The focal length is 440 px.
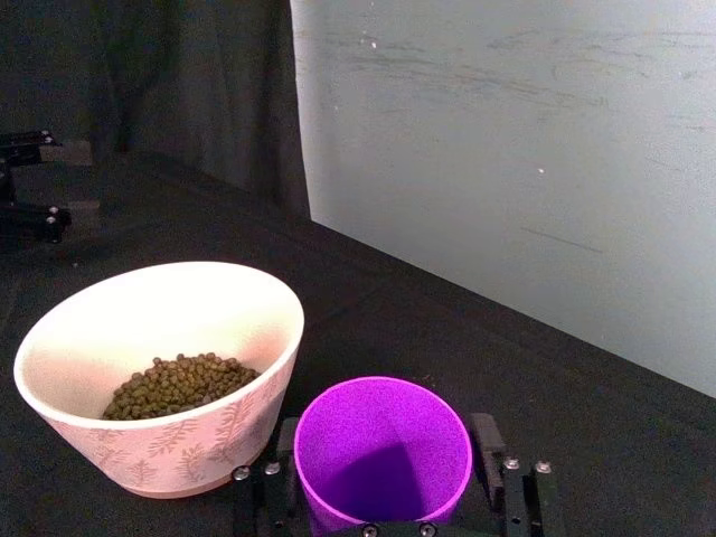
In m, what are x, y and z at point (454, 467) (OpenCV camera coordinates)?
(0.033, 0.067, 0.149)

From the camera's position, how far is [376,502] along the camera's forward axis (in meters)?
0.168

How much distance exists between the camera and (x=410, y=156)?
2.513 ft

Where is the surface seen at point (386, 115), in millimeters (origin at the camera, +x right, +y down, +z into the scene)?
(52, -270, 772)

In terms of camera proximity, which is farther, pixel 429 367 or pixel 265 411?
pixel 429 367

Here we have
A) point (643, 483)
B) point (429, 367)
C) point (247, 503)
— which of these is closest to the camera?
point (247, 503)

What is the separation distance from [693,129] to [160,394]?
59.5cm

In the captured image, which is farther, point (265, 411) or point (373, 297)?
point (373, 297)

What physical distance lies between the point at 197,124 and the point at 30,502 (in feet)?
2.420

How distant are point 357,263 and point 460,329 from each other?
13.2cm

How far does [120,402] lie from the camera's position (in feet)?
0.826

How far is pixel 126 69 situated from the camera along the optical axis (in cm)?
75.2

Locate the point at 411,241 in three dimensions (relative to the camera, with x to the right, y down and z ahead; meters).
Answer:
(0.102, -0.053, 0.830)

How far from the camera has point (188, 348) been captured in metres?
0.289

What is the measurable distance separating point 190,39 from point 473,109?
50.6cm

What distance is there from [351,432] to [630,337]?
1.965 feet

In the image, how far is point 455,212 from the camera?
0.739 m

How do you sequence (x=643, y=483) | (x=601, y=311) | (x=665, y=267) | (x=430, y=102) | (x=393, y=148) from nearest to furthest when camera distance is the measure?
(x=643, y=483) < (x=665, y=267) < (x=601, y=311) < (x=430, y=102) < (x=393, y=148)

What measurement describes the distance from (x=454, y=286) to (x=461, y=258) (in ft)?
1.218

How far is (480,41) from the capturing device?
0.620m

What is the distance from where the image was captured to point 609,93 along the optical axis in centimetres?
53.4

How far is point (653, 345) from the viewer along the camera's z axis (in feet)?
1.970

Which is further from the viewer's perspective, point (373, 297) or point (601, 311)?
point (601, 311)
